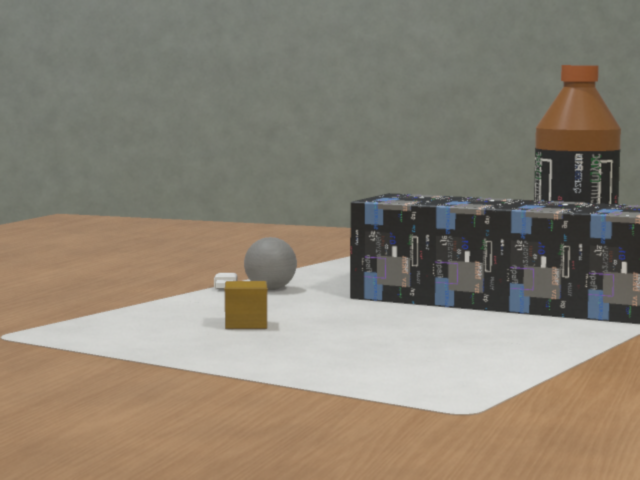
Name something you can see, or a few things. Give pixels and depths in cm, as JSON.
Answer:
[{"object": "ball", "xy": [270, 262], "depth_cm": 95.8}]

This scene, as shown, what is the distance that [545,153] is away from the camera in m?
1.059

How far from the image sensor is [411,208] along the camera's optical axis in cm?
91.3

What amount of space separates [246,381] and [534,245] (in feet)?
0.875

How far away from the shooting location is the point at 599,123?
1.044 m

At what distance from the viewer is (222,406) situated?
648mm

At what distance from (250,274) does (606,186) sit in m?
0.304

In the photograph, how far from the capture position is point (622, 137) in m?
4.354

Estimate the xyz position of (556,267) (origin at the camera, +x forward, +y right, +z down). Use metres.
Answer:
(0.873, 0.159, 0.018)

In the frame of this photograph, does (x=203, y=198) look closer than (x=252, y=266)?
No

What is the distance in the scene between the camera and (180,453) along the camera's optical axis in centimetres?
56.9

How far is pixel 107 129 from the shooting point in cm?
441.3

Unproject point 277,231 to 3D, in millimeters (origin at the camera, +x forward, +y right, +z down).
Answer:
(1334, -44, -9)

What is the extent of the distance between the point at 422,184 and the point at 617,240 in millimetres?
3555

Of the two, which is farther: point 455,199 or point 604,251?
point 455,199

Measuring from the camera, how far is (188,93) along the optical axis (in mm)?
4387

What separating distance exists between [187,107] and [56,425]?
150.89 inches

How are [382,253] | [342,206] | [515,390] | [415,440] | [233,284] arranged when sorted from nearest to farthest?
1. [415,440]
2. [515,390]
3. [233,284]
4. [382,253]
5. [342,206]
